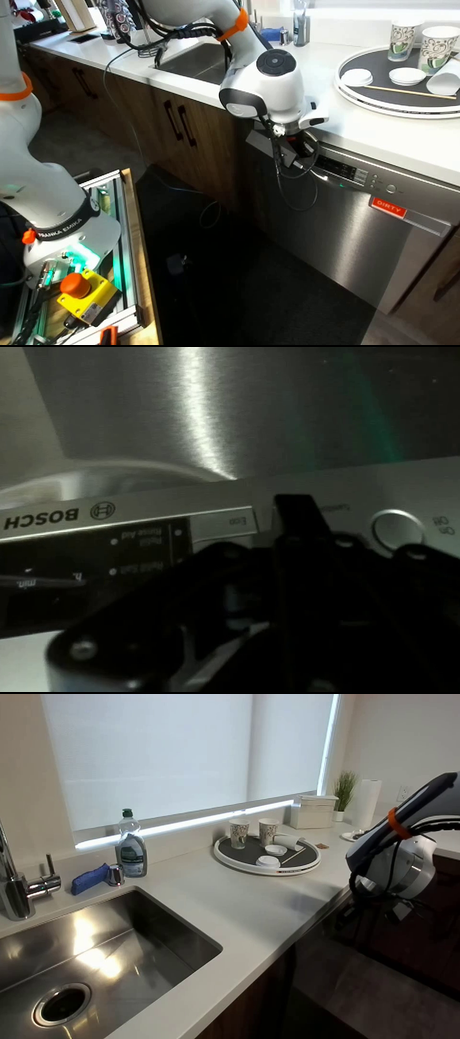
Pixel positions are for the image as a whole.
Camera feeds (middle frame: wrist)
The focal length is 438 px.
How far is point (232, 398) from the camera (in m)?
0.307
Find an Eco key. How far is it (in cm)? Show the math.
Pixel: (224, 522)
Opposite edges: (191, 528), (255, 520)
Apparent size = sqrt((255 - 191)^2 + (528 - 520)^2) = 64 px
True size ≈ 2.9 cm
Depth = focal length * true size / apparent size = 438 * 2.9 / 64 = 19.8 cm
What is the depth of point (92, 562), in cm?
18.7
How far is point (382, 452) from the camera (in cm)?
25.0
